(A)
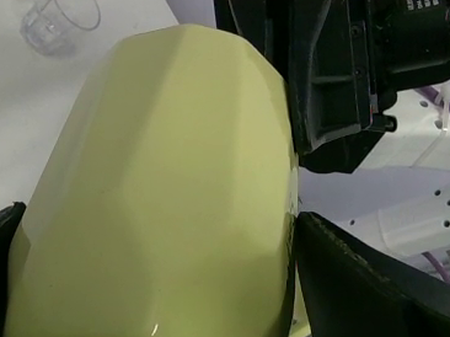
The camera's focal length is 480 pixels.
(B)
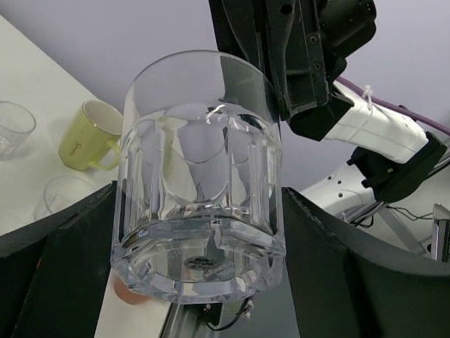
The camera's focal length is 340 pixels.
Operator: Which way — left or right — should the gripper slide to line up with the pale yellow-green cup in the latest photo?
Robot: Left
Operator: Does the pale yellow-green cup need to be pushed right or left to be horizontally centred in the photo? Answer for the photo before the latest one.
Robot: Right
